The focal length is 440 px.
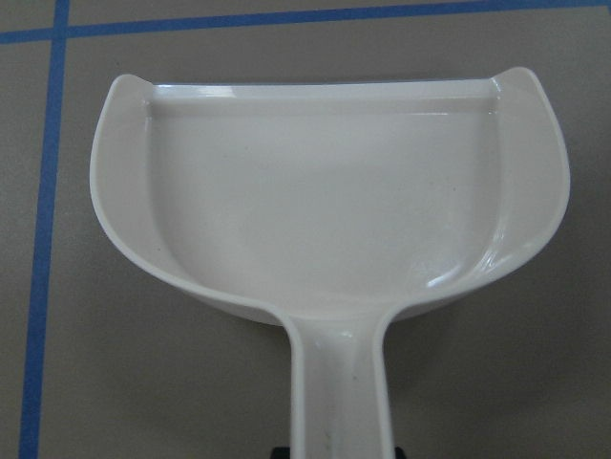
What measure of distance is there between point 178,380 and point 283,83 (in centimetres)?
19.4

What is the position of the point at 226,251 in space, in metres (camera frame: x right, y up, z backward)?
(-0.045, -0.011, -0.251)

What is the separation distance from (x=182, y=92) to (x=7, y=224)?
13.2 centimetres

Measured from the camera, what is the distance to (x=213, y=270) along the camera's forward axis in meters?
0.24

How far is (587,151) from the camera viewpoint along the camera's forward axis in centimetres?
28.4

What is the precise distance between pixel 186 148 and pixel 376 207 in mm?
120

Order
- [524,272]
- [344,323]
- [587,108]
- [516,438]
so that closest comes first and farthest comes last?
[344,323], [516,438], [524,272], [587,108]

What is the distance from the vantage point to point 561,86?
29.8 cm

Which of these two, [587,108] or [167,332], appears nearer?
[167,332]

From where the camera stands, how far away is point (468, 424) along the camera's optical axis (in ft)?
0.78

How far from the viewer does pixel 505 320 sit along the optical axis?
0.25 m

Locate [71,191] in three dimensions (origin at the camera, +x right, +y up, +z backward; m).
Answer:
(-0.144, 0.025, -0.272)

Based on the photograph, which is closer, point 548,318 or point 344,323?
point 344,323

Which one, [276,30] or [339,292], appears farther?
[276,30]

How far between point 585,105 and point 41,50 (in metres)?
0.37

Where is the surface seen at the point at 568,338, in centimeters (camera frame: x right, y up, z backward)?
(14.8, -6.0, -25.0)

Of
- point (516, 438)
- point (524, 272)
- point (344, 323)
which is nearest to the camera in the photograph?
point (344, 323)

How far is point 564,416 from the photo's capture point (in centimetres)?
23.8

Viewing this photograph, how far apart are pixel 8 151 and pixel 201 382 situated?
19.1 cm

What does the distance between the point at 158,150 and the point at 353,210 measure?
0.12 metres

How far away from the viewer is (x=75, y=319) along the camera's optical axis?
9.85 inches

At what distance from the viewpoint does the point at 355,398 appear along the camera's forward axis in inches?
5.64

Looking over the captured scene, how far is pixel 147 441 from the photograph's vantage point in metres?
0.23
